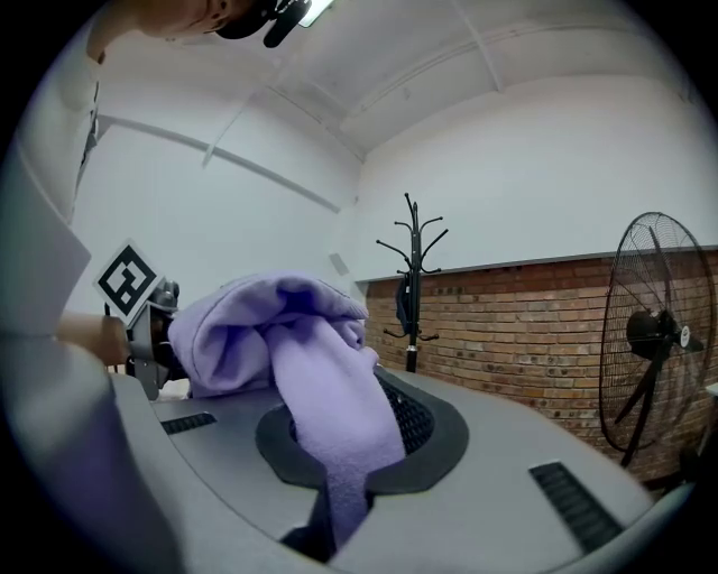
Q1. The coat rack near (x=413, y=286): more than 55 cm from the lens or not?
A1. yes

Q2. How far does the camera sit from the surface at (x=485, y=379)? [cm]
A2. about 77.9 cm

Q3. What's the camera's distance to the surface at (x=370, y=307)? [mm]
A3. about 1536 mm

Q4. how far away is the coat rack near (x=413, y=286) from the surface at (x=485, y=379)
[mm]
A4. about 712 mm

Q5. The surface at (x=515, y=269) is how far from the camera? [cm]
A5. about 78.7 cm

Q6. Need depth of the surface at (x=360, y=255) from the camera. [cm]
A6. about 154.2 cm

